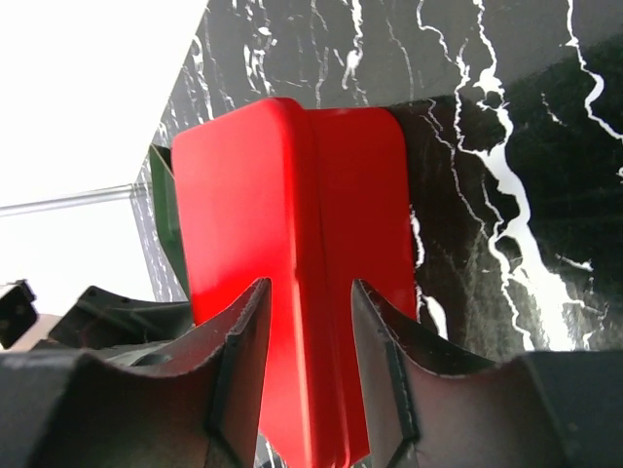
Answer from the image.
At what distance from the camera does pixel (x=381, y=418) appear? [mm] A rough figure will do.
around 86 mm
Please report the distance between the lens and pixel (x=296, y=211). [mm] A rough figure will do.
around 151 mm
Where along the depth axis is pixel (x=251, y=370), counting from the camera? [mm] A rough figure will do.
around 102 mm
Would you say pixel (x=489, y=325) sits under 400 mm away from the camera? Write 1 for yes and 0 for no.
1
Give the depth of pixel (x=458, y=37) relative to the camera. [mm] A rough figure will do.
around 148 mm
Would pixel (x=194, y=22) be more than 200 mm from the camera in this shot? Write 1 for yes and 0 for no.
1
How far does pixel (x=220, y=62) lie from the point of view of this shot? [mm] A rough figure will do.
around 340 mm
How far does pixel (x=381, y=418) sit from pixel (x=220, y=62)? [mm] A rough figure will do.
around 337 mm
